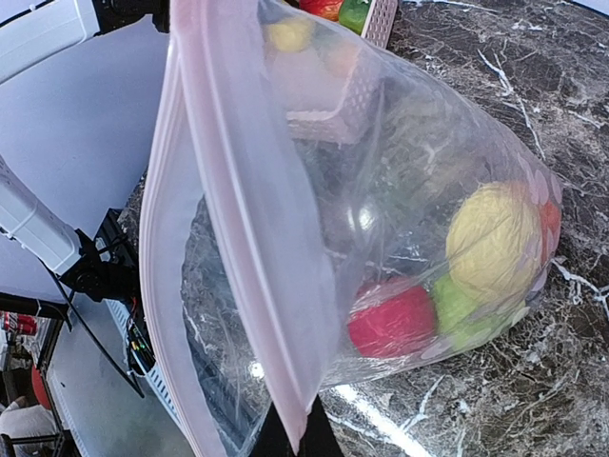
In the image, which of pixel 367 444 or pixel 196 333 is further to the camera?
pixel 196 333

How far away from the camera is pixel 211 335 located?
0.408 meters

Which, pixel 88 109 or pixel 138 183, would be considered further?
pixel 138 183

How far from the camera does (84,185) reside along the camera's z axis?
56.5 centimetres

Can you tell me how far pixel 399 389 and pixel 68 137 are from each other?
0.658 metres

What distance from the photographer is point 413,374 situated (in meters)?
0.283

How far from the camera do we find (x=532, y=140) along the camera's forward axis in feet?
0.910

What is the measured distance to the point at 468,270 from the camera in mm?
179

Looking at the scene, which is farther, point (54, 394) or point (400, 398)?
point (54, 394)

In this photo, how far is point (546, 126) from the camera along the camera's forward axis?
0.271 meters

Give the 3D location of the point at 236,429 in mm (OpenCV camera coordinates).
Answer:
(-74, 251, 352)

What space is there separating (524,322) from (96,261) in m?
0.545

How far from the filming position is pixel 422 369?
0.917 ft

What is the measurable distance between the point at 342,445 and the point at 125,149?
0.631 metres

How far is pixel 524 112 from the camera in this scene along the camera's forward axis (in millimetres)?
287

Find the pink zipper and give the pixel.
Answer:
(238, 219)

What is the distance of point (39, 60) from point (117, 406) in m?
0.555

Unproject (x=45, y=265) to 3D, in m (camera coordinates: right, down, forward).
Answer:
(-0.351, 0.050, 0.362)
